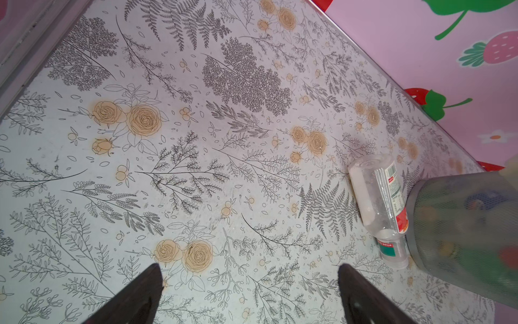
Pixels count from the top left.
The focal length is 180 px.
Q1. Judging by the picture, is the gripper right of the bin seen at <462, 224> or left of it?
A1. left

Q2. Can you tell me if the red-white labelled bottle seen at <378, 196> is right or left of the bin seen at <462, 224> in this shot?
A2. left

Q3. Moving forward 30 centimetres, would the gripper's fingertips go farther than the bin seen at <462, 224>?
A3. yes

